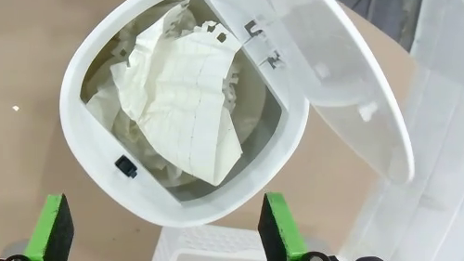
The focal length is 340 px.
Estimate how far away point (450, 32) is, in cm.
123.4
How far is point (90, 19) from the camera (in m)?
0.273
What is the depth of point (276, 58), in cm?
18.7
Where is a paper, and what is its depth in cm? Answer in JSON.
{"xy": [170, 84], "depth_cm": 16.8}
